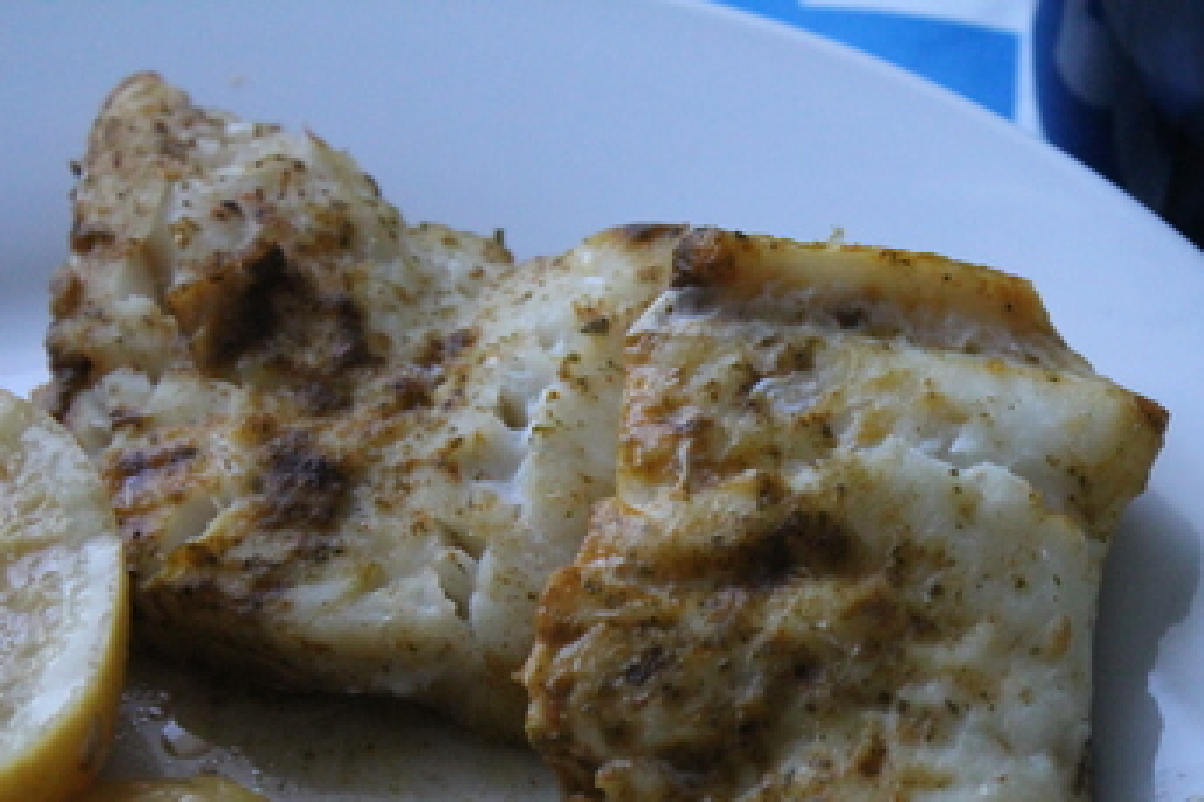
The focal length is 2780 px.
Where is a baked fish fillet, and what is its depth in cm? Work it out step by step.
Pixel: (334, 404)
Edge pixels: (89, 145), (530, 635)
Size in pixels = √((530 − 89)² + (635 − 145)²) = 659 px
True size ≈ 9.0 cm
Distance from the camera = focal length × true size / size in pixels = 2780 × 9.0 / 659 = 38.0 cm
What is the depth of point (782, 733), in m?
0.34
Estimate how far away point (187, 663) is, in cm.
38.2
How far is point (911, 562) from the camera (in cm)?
34.5
